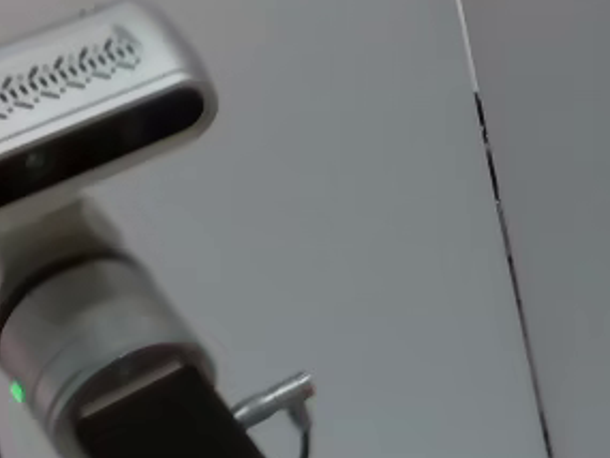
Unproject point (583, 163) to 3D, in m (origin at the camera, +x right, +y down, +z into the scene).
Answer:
(0.193, -0.046, 0.892)

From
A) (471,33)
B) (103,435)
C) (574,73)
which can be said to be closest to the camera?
(103,435)

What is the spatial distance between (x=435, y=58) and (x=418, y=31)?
0.080ft

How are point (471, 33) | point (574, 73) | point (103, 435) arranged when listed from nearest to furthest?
point (103, 435), point (574, 73), point (471, 33)

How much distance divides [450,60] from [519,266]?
16.7 cm

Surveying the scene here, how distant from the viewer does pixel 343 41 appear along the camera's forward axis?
967 millimetres

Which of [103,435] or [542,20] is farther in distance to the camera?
[542,20]

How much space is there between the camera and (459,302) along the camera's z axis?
3.258 ft

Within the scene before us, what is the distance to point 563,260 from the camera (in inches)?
37.00

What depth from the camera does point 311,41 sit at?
95.9 centimetres

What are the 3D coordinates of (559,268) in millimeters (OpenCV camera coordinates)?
(188, 29, 946)

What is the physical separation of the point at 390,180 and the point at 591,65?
18.9 centimetres

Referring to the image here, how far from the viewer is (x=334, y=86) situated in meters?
0.964

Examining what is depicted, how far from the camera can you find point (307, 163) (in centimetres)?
95.6

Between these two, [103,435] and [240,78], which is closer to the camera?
[103,435]

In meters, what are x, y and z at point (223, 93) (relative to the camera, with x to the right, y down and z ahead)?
(-0.057, -0.096, 0.939)

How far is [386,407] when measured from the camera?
0.972 meters

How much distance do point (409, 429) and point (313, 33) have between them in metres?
0.305

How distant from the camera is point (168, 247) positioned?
0.923 m

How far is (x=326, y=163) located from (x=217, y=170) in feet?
0.268

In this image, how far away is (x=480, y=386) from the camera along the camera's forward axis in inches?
39.26

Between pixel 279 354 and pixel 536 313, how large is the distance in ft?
0.669
